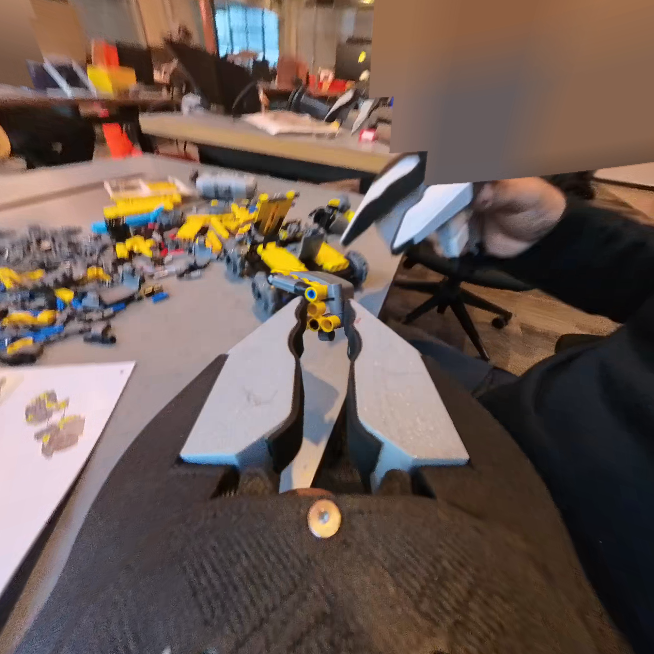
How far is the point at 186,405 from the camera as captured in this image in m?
0.076

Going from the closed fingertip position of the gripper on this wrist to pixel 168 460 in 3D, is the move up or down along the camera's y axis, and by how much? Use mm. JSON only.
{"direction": "down", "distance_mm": 46}

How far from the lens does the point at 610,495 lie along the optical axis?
0.134m

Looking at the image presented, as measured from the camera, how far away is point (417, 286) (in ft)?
4.402

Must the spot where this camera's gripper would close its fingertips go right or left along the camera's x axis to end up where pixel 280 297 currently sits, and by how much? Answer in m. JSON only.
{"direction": "left", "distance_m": 0.043}

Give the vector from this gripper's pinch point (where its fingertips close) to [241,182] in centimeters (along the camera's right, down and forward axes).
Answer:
(-15.6, -24.8, 34.7)

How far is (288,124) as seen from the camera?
0.646m

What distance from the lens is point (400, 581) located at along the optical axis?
0.140 ft

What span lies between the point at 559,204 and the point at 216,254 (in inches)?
14.24

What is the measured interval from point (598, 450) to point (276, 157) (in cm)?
74.2

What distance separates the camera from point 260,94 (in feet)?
3.210

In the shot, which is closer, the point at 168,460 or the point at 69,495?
the point at 168,460

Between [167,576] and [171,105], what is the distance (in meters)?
2.799

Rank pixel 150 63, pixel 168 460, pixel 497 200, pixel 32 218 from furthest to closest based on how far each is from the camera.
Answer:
pixel 150 63 > pixel 32 218 > pixel 497 200 > pixel 168 460

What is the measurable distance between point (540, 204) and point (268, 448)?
0.952 feet

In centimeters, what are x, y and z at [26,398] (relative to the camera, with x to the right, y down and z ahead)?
(-20.5, 4.8, 18.7)

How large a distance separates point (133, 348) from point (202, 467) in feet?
0.700

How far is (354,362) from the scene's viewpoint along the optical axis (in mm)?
100

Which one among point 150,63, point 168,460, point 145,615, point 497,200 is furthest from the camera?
point 150,63

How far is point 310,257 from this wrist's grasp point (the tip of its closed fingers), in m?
0.151

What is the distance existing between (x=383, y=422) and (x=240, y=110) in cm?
111.4

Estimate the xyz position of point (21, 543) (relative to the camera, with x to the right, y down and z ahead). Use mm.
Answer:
(-137, 98, 123)

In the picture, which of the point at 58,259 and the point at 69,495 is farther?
the point at 58,259

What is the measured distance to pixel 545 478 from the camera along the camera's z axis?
0.165m

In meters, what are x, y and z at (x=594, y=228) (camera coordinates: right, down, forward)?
(0.248, -0.091, 0.254)

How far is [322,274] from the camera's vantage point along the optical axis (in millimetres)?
167

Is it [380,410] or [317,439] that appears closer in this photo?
[380,410]
